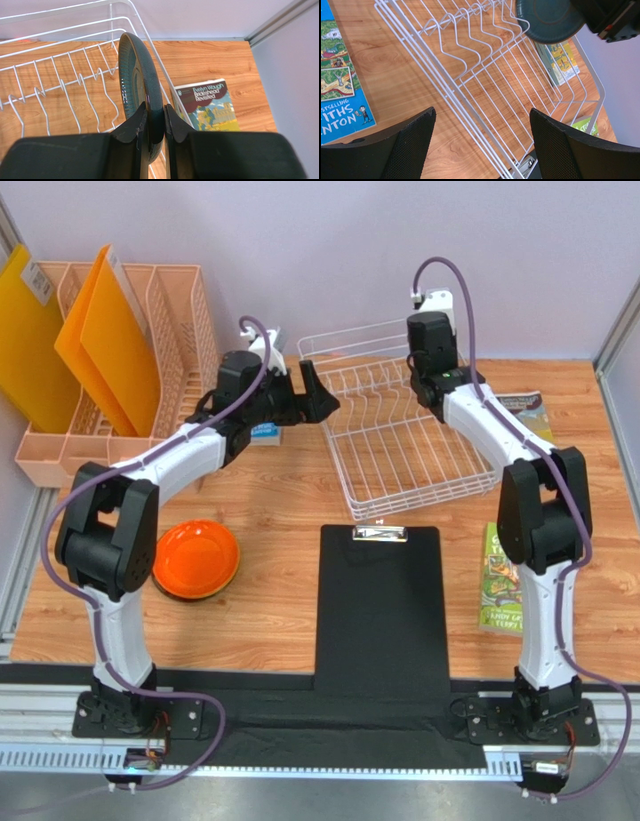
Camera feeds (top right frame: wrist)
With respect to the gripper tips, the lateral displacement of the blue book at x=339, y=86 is 174 mm to the left.
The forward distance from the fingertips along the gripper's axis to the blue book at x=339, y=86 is 46 mm.
